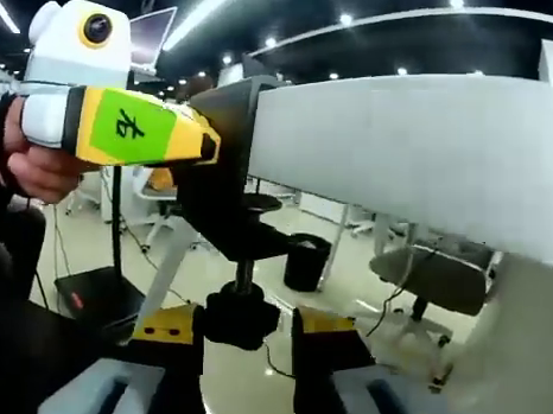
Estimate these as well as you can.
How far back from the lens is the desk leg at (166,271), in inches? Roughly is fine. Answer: 27 in
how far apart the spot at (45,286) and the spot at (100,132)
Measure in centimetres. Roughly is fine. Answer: 131 cm
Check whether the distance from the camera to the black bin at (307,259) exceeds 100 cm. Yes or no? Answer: Yes
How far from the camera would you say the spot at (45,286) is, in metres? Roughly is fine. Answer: 0.77 m
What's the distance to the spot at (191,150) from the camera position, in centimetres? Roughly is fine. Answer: 7 cm
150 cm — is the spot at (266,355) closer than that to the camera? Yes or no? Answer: Yes
